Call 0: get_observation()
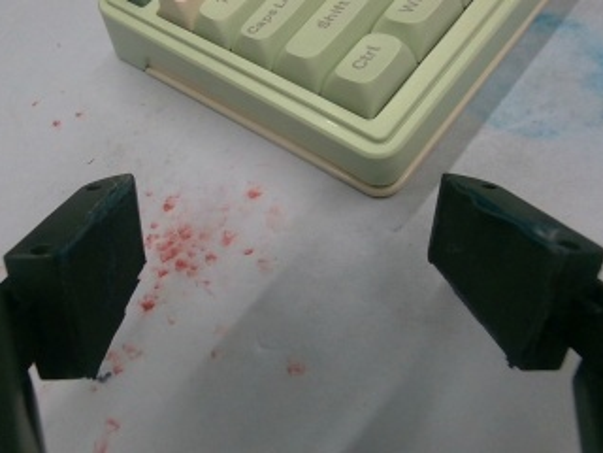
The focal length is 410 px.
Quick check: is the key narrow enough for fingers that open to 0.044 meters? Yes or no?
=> Yes
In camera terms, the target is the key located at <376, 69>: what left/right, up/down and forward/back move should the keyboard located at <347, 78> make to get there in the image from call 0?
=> Right: 0.007 meters, up: 0.002 meters, back: 0.001 meters
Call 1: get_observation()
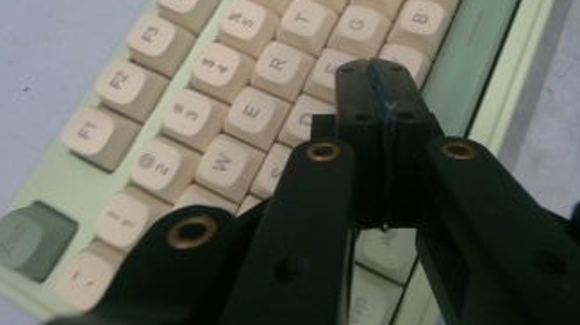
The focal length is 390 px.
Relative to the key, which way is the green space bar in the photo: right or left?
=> Right
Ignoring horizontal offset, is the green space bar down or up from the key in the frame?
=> Up
